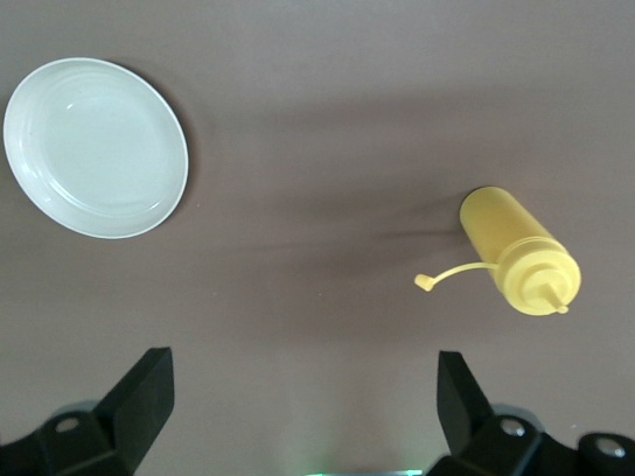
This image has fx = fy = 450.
Prompt: Is the separation between the yellow squeeze bottle and the tool tip below 48 cm? Yes or no?
Response: yes

